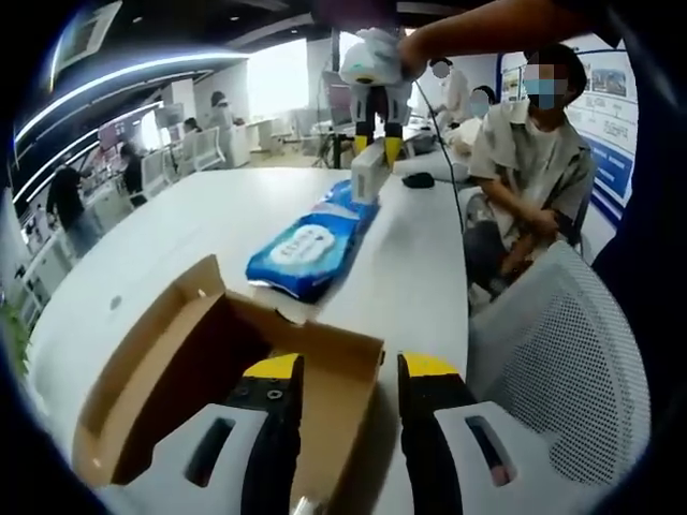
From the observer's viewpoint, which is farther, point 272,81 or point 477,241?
point 272,81

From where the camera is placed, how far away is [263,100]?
3682 millimetres

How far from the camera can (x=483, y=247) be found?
70.7 centimetres

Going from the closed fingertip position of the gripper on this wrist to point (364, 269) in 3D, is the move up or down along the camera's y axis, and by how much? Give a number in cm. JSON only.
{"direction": "up", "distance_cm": 2.9}

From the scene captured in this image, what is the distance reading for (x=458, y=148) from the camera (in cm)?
136.0

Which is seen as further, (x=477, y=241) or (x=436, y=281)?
(x=477, y=241)

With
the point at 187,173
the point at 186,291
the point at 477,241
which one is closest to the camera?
the point at 186,291

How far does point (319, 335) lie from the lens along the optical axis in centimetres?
17.5

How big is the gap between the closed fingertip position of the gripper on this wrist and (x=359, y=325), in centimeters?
14.5

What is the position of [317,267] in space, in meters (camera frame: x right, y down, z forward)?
(-0.046, 0.016, 0.296)

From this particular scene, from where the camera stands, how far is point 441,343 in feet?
0.781

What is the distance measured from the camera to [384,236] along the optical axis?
1.328 feet

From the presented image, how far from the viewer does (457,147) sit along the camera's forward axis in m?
1.366

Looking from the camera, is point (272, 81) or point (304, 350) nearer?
point (304, 350)

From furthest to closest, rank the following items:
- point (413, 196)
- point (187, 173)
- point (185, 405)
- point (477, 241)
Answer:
1. point (187, 173)
2. point (477, 241)
3. point (413, 196)
4. point (185, 405)

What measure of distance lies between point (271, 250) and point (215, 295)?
13.4 cm

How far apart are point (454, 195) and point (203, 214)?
26.98 inches

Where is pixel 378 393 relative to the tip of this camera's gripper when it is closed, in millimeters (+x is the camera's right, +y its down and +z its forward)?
(29, 88, 73)

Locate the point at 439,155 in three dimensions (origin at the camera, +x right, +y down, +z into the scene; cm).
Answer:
(68.2, -78.3, 154.8)

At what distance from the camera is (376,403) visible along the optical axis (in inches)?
7.43

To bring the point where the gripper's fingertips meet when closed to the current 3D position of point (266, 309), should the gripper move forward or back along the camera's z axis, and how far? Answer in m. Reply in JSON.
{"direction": "forward", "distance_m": 0.053}

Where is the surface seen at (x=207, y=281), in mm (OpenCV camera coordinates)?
(-159, 29, 212)

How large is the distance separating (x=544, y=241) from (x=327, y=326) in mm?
788

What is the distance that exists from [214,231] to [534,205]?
36.76 inches

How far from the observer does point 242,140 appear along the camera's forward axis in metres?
3.366

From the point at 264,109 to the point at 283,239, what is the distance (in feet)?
16.210

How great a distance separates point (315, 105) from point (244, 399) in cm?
483.1
